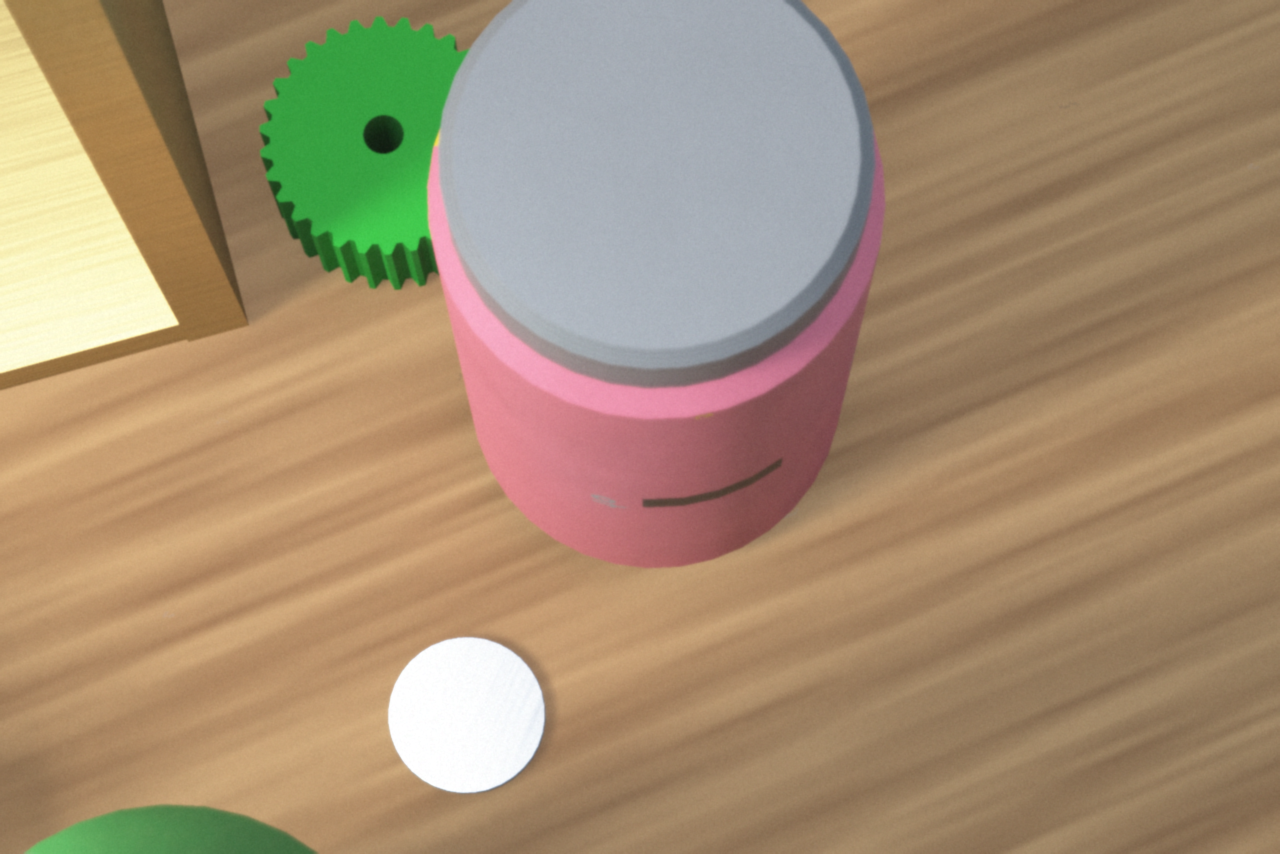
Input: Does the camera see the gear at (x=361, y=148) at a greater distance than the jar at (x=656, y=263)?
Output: yes
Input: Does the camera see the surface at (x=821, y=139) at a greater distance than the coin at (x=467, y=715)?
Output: no
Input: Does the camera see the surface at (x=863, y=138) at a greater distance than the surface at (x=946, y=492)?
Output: no
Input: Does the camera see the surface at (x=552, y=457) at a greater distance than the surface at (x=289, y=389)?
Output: no
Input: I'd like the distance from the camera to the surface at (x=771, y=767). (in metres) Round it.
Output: 0.56 m
